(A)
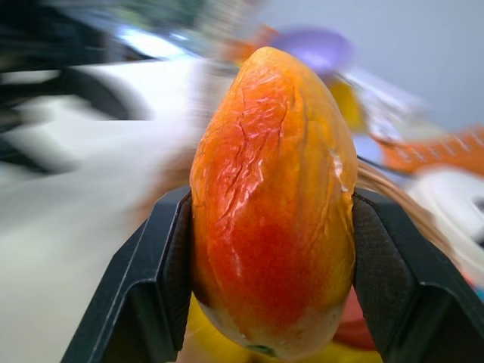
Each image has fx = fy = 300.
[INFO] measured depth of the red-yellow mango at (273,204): 67 mm
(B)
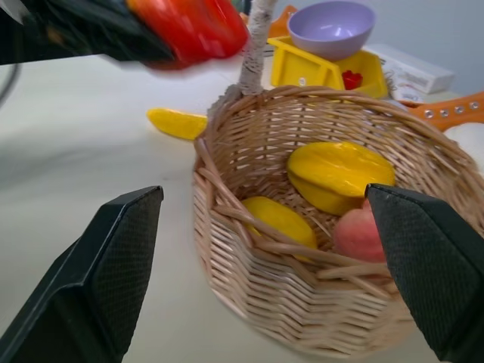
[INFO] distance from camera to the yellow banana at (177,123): 362 mm
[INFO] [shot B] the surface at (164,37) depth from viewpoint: 137 mm
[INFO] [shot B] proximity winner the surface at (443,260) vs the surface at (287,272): the surface at (443,260)
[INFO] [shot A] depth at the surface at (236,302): 67 mm
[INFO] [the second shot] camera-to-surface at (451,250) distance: 63 mm
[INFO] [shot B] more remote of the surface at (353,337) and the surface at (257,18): the surface at (257,18)
